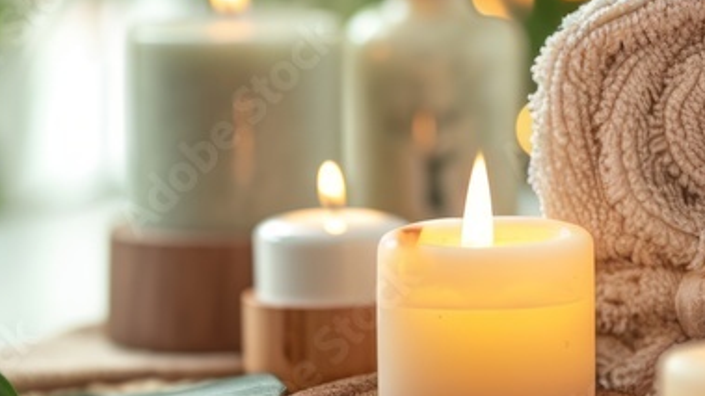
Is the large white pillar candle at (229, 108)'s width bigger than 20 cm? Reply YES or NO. NO
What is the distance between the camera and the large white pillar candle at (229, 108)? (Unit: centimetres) 116.3 cm
